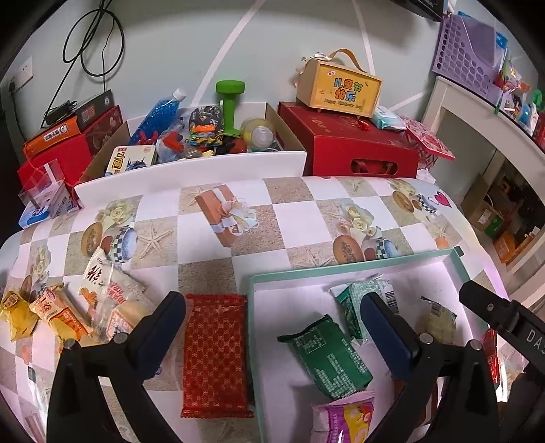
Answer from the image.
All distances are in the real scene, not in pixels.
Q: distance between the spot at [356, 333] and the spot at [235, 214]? ~19.4 centimetres
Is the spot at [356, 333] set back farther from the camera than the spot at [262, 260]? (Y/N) N
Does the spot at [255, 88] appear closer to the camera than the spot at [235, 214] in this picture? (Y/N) N
